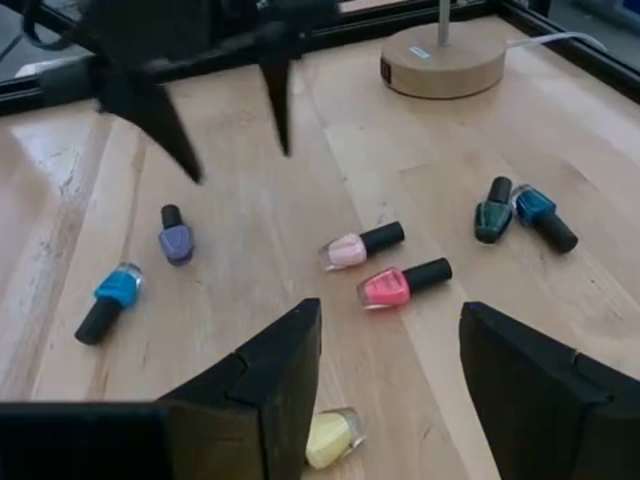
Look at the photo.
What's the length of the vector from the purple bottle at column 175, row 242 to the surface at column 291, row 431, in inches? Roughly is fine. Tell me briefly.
The distance is about 11 inches.
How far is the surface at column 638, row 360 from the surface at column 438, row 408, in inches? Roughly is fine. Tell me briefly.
They're about 5 inches apart.
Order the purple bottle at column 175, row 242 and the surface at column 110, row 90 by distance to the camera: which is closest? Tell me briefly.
Closer: the surface at column 110, row 90
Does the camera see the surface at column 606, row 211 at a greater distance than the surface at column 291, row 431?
Yes
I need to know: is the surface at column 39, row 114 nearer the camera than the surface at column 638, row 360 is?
No
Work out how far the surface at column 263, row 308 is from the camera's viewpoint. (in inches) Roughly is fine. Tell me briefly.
12 inches from the camera.
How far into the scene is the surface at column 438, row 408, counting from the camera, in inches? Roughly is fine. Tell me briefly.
9 inches, roughly.
